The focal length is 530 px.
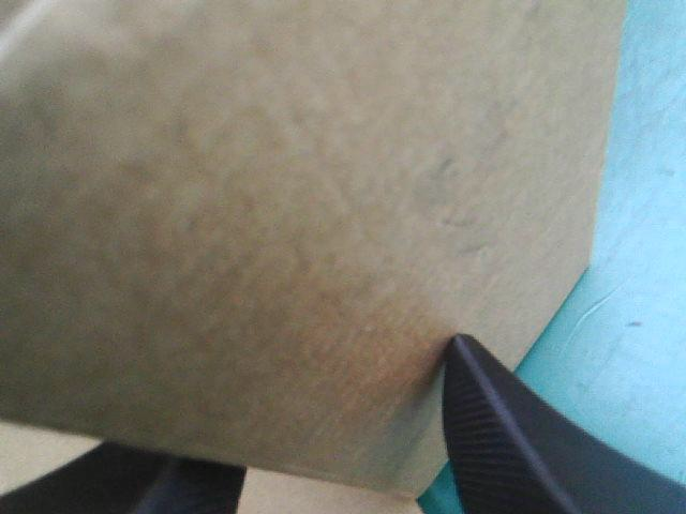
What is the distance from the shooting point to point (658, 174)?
193 millimetres

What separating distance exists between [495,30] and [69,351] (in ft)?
0.215

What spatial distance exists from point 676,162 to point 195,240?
194 millimetres

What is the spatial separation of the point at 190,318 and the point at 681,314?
17.4cm

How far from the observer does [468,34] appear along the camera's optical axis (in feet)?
0.229

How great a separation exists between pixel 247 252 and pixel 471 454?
0.064m

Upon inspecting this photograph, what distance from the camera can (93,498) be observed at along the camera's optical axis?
61mm

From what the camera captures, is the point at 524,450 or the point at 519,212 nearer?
the point at 524,450

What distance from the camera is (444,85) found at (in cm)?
7.1

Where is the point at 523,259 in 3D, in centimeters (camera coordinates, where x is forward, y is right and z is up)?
(13.1, 4.5, -0.7)

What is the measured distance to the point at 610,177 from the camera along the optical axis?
0.200 m

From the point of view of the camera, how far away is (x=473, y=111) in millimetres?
80

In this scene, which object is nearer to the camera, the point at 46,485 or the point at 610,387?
the point at 46,485

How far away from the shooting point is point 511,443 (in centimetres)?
7.8

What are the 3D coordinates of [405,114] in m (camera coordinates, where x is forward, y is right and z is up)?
(0.069, 0.008, 0.015)

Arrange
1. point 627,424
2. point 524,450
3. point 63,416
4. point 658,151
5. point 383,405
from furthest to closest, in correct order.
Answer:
point 658,151, point 627,424, point 383,405, point 524,450, point 63,416

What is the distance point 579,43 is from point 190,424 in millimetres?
87

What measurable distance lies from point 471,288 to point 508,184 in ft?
0.083

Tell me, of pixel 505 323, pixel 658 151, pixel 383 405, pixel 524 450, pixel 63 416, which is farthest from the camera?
pixel 658 151

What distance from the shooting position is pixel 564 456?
0.238 ft

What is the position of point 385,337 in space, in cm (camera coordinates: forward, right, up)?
(9.6, 0.8, -1.9)

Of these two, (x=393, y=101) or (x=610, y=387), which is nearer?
(x=393, y=101)

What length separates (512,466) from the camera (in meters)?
0.077
